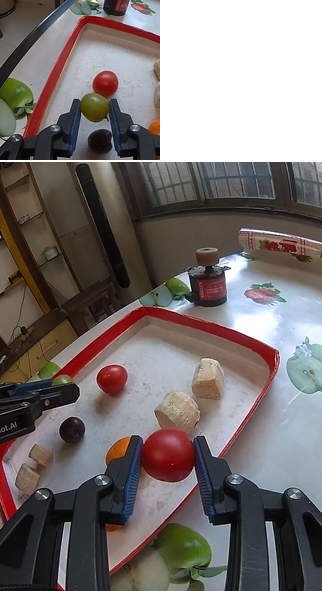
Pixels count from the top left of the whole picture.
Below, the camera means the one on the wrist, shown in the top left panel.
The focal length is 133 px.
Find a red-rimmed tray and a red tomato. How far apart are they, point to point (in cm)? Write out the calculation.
Red-rimmed tray: pixel (62, 61), depth ~ 16.7 cm
Red tomato: pixel (105, 83), depth ~ 15.3 cm
Gap across the image ~ 6.0 cm
Depth gap = 16.7 - 15.3 = 1.4 cm
Straight-line distance = sqrt(gap across the image**2 + depth gap**2) = sqrt(6.0**2 + 1.4**2) = 6.2 cm
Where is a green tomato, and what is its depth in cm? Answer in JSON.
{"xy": [94, 107], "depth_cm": 11.0}
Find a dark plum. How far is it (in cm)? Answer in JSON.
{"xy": [100, 141], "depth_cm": 11.8}
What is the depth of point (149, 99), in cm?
17.5
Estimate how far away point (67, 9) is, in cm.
23.7
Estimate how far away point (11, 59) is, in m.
0.176
